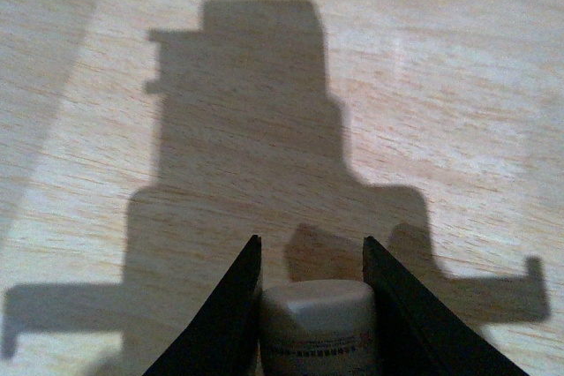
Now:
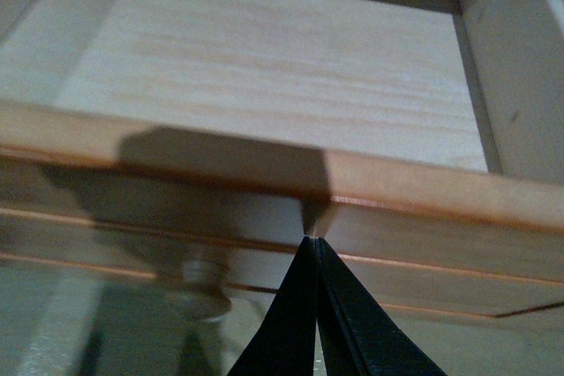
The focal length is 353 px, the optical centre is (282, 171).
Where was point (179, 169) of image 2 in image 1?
moved
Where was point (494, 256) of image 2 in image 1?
out of view
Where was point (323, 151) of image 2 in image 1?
moved
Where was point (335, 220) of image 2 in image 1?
moved
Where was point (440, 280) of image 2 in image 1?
out of view
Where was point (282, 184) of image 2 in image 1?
moved
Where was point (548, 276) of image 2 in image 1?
out of view
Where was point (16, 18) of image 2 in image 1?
out of view
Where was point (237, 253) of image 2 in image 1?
out of view
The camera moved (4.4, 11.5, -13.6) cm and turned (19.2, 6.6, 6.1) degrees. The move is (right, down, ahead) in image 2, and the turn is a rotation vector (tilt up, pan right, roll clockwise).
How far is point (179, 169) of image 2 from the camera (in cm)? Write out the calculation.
Same point in image 1: it moved, so can't triangulate
Depth by eye ≈ 7.3 cm
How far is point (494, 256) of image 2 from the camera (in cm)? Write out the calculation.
Same point in image 1: out of view, so can't triangulate
Depth by eye ≈ 9.2 cm
